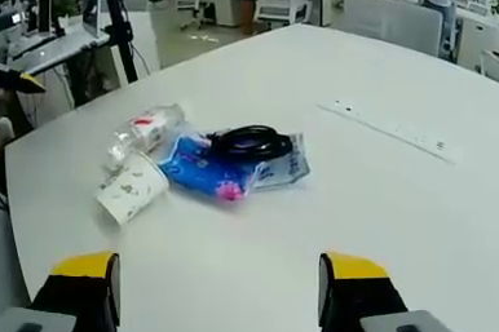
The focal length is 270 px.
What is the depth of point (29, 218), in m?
0.338
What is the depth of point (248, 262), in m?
0.265
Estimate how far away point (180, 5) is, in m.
4.448
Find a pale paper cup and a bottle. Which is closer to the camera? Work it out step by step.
Pale paper cup: at (140, 181), depth ≈ 31.8 cm
Bottle: at (142, 132), depth ≈ 41.9 cm
Depths: 31.8 < 41.9
Answer: pale paper cup
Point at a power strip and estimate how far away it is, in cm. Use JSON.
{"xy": [424, 142], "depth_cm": 37.3}
